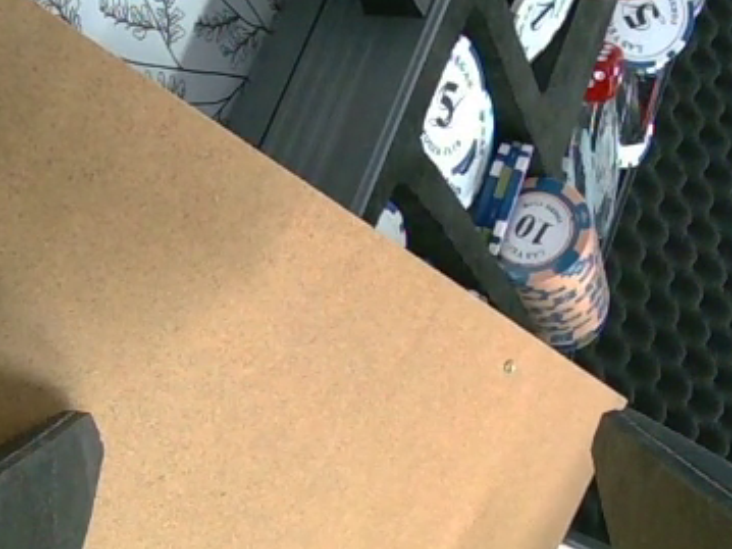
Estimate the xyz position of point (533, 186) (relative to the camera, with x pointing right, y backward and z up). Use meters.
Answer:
(0.058, -0.307, 0.030)

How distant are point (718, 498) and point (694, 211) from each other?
36.3 centimetres

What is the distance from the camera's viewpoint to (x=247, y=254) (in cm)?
16.8

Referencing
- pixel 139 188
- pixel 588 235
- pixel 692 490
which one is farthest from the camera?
pixel 588 235

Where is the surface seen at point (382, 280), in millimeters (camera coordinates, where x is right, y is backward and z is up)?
(4, -198, -2)

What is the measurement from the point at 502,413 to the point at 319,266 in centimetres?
9.3

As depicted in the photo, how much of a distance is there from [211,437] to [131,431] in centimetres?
1.9

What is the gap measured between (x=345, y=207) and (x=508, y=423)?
0.311ft

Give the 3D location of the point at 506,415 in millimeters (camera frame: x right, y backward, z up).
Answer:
(41, -253, -41)

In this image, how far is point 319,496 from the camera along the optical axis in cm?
20.2

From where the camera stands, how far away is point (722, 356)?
438 mm

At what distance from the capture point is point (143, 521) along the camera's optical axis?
167 mm

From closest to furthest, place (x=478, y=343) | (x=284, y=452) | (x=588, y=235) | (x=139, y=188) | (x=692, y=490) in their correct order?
(x=692, y=490) → (x=139, y=188) → (x=284, y=452) → (x=478, y=343) → (x=588, y=235)

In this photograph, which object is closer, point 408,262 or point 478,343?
point 408,262

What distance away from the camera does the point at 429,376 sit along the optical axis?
0.722 feet

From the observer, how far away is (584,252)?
0.30m

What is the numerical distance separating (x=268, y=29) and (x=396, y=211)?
60 mm

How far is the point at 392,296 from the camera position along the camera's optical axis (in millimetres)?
202

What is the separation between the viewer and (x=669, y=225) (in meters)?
0.43

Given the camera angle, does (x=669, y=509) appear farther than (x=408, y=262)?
No

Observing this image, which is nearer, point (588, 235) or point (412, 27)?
point (412, 27)

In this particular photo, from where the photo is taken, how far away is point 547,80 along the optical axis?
0.29 metres

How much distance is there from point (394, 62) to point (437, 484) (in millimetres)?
110
